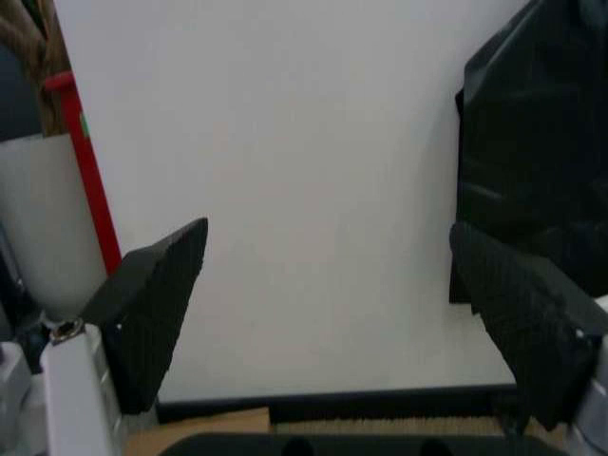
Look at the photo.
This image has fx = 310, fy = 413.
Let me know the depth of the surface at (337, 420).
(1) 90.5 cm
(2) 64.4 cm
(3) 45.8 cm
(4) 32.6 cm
2
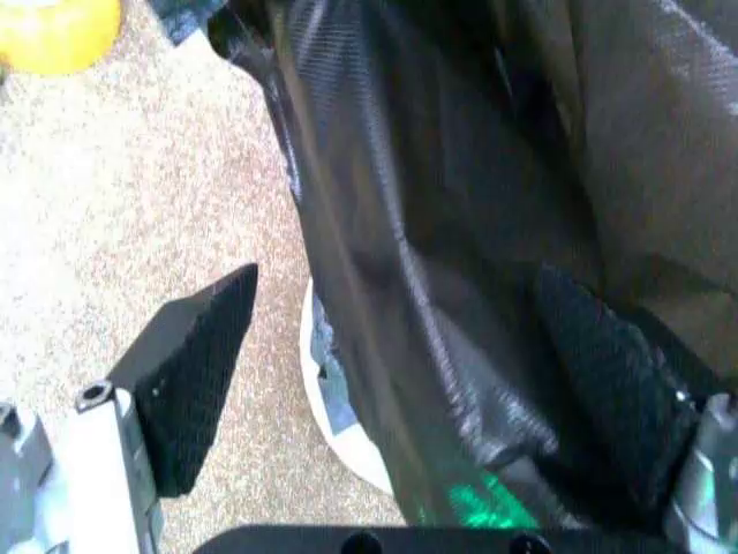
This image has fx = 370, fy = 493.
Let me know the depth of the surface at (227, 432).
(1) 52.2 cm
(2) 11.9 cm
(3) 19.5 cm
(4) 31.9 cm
4
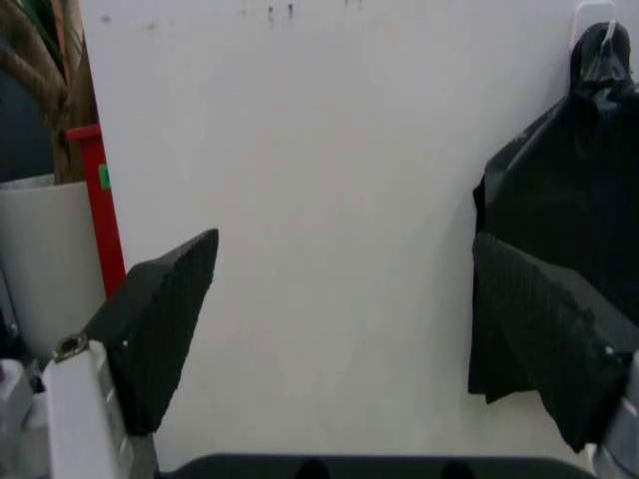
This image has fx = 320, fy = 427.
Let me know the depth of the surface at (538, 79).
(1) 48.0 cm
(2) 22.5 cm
1
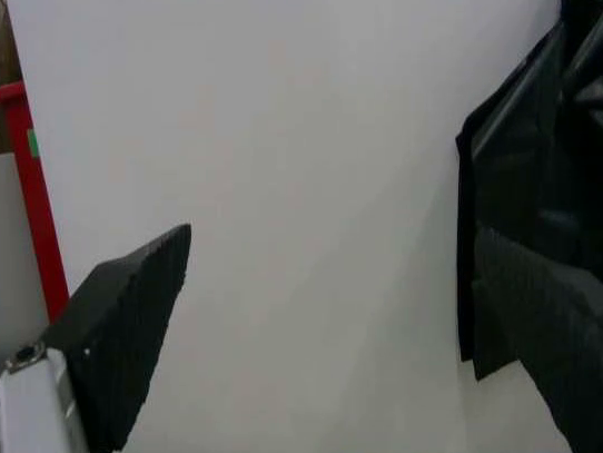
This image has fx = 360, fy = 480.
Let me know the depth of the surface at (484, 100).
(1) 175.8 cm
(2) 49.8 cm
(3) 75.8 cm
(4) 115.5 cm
2
